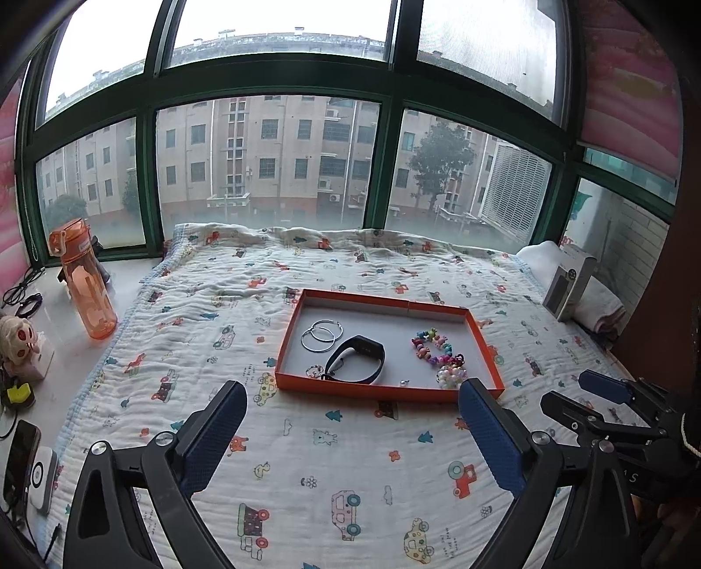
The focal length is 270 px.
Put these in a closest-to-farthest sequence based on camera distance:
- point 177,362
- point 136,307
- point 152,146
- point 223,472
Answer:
1. point 223,472
2. point 177,362
3. point 136,307
4. point 152,146

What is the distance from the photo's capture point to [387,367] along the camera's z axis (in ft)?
1.208

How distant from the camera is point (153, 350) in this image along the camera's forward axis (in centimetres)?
32.4

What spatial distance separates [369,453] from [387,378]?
115 millimetres

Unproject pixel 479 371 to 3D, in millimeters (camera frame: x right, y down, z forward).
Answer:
(196, 104, 373)

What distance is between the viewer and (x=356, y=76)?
434mm

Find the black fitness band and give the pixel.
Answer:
[357, 360]

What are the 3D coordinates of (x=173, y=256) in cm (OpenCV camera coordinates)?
(-40.5, -10.9, 50.9)

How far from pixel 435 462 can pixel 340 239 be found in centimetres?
54.3

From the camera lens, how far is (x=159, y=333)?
1.151ft

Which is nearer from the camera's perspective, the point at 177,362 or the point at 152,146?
the point at 177,362

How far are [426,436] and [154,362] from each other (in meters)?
0.381

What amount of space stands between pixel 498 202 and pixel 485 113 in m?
0.293

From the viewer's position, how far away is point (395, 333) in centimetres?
43.2

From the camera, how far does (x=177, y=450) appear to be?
2.39 inches

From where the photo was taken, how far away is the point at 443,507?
0.205m

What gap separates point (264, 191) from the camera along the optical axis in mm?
606

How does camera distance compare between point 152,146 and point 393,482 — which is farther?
point 152,146
